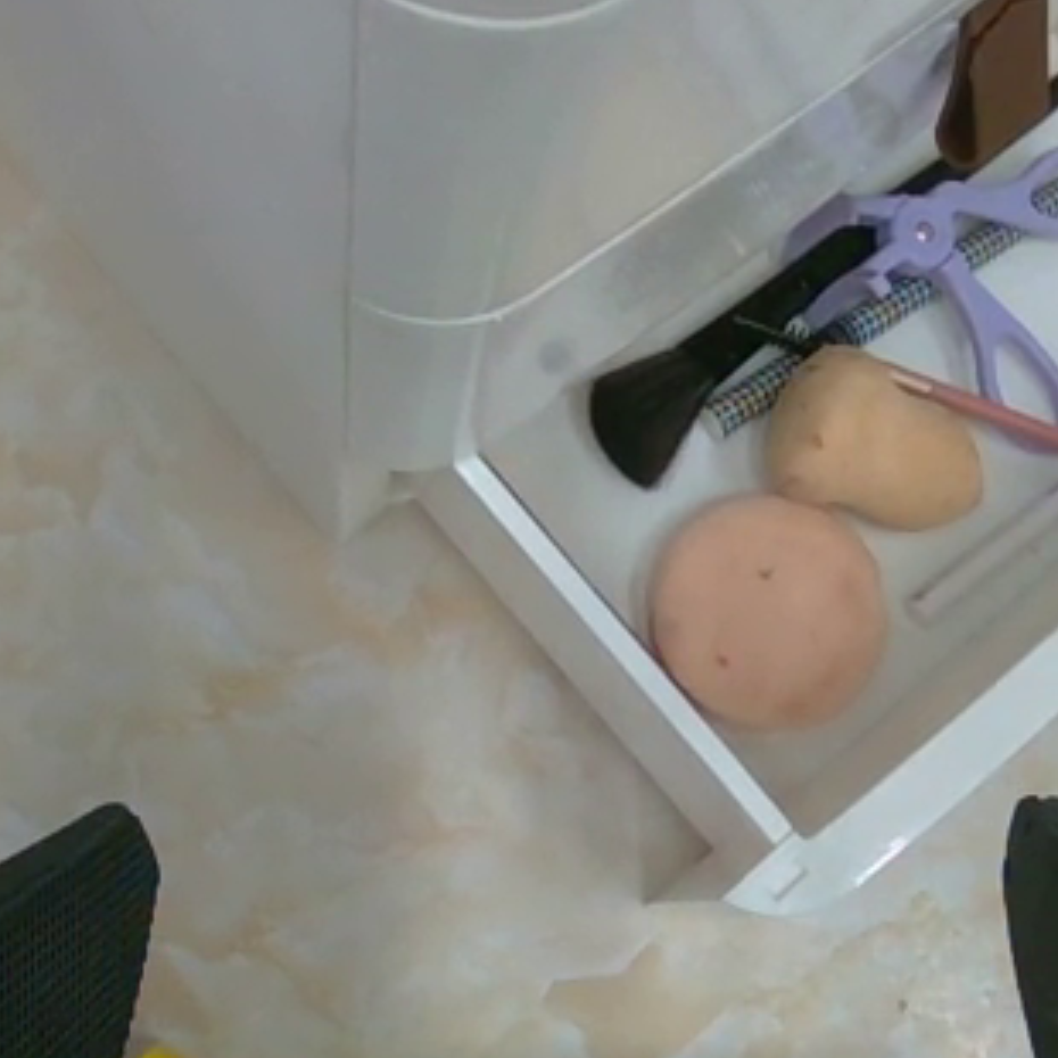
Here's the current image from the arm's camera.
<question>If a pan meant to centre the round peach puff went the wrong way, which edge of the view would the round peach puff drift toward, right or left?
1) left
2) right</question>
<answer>2) right</answer>
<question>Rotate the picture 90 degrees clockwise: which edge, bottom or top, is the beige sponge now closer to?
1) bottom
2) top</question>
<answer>1) bottom</answer>
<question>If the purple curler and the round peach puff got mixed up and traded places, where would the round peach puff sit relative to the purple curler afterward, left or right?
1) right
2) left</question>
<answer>1) right</answer>
